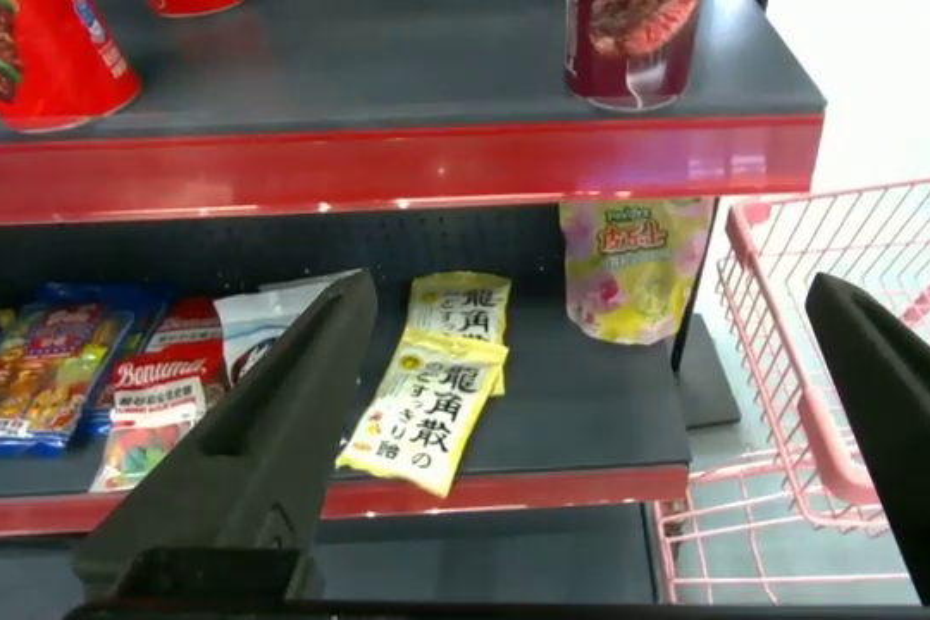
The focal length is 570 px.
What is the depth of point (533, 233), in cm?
73.6
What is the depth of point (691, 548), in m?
1.01
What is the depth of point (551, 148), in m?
0.28
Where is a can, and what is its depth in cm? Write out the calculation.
Location: (629, 35)
Opposite edges: (565, 55), (691, 55)
Size in pixels = 691 - 565 = 126 px
Physical size: about 6.0 cm
Depth = focal length * physical size / size in pixels = 570 * 6.0 / 126 = 27.1 cm
